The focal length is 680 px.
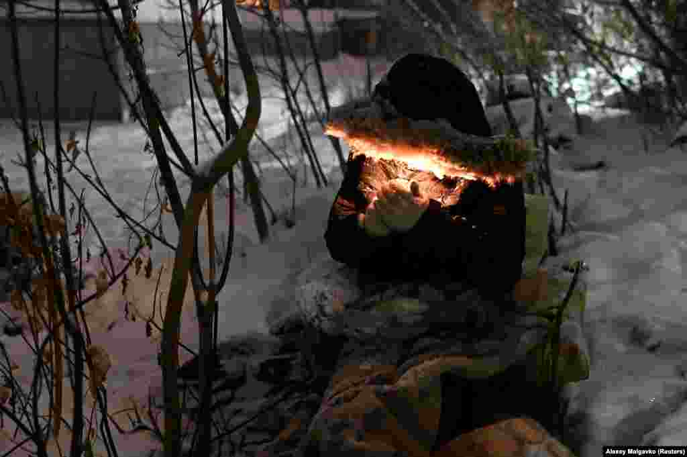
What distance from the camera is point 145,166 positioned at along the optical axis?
539 cm

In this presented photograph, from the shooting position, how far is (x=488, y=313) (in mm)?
1977

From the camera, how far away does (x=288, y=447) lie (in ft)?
6.18

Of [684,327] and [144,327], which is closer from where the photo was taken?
[684,327]

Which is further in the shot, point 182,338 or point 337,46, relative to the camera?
point 337,46

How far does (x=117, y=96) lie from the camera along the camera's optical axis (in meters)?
6.99

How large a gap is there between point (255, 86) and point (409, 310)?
799mm

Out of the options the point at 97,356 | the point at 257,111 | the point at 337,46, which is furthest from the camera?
the point at 337,46

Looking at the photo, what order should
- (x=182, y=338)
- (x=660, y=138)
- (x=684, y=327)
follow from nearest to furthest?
(x=684, y=327)
(x=182, y=338)
(x=660, y=138)

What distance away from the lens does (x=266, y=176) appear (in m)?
4.95

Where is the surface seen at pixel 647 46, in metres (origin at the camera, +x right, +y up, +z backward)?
(2.46, 1.47, -5.53)

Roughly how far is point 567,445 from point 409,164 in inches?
33.7

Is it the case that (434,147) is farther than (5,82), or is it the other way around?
(5,82)

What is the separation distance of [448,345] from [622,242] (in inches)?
54.7

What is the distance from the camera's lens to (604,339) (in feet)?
7.14

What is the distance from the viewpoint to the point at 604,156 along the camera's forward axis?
4.21m

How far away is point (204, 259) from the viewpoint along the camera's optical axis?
3475 mm

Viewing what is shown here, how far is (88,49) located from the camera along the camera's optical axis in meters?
6.94

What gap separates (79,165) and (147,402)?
3.66 m

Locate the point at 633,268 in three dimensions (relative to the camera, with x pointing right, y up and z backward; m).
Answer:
(1.12, -0.15, -2.64)

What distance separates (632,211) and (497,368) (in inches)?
70.5

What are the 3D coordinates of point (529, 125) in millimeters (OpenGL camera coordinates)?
(1182, 654, -4355)

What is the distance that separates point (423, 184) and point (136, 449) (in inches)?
45.5
